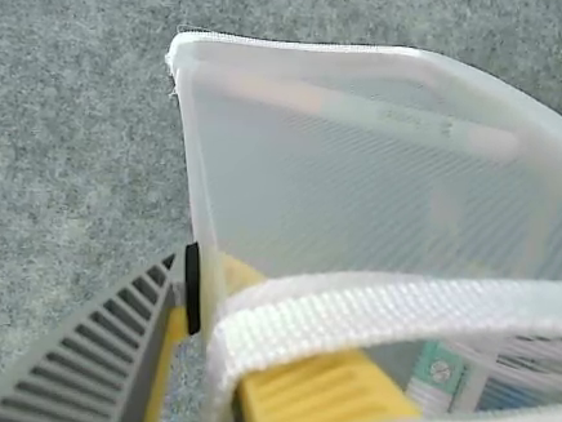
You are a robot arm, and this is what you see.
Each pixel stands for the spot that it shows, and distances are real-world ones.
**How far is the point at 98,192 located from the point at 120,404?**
19.4cm

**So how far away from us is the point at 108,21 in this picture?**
26.3cm

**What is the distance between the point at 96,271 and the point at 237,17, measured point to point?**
13.7cm

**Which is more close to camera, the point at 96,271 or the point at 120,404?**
the point at 120,404

